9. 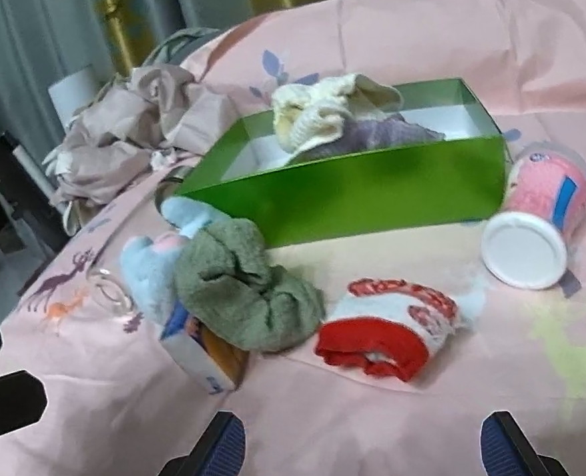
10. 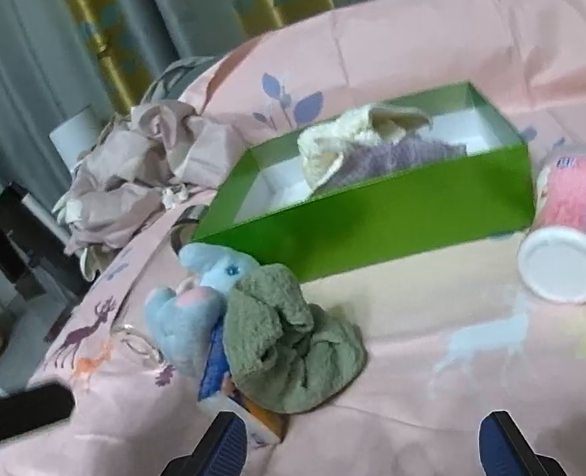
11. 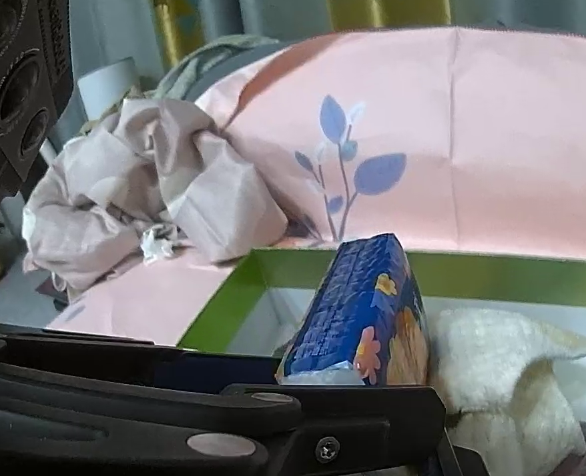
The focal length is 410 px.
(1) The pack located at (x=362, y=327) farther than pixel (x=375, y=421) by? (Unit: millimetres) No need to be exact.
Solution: by 25 mm
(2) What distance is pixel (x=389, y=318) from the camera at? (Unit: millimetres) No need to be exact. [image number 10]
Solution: Maybe 264 mm.
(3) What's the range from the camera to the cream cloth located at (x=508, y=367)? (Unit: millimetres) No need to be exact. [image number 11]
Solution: Around 121 mm.
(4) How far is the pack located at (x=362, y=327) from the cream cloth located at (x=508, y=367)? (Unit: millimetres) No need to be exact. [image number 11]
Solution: Estimated: 66 mm.
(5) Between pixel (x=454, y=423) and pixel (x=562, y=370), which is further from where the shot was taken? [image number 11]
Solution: pixel (x=562, y=370)
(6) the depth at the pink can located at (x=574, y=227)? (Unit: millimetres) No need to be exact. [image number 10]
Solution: The depth is 185 mm.
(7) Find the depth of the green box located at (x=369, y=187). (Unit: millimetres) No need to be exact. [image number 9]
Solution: Close to 308 mm.
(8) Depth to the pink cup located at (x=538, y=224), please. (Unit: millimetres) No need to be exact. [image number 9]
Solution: It's about 203 mm away.
